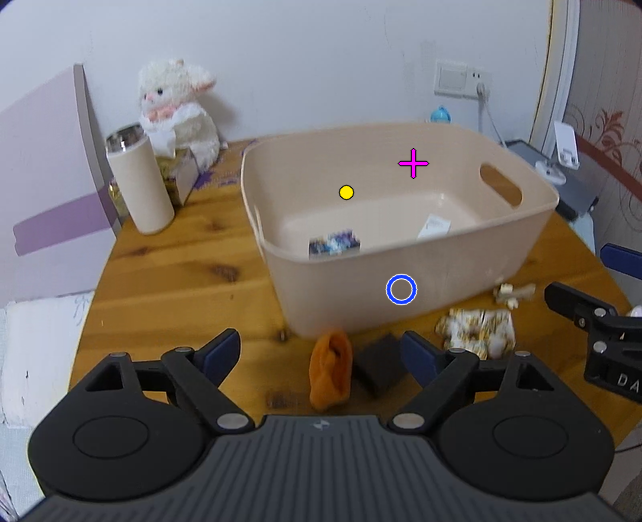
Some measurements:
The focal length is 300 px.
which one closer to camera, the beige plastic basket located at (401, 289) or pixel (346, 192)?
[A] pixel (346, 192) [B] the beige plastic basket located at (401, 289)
B
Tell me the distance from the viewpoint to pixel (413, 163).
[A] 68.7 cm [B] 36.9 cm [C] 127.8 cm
B
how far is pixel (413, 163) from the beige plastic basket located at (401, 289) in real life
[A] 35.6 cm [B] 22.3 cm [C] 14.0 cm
B
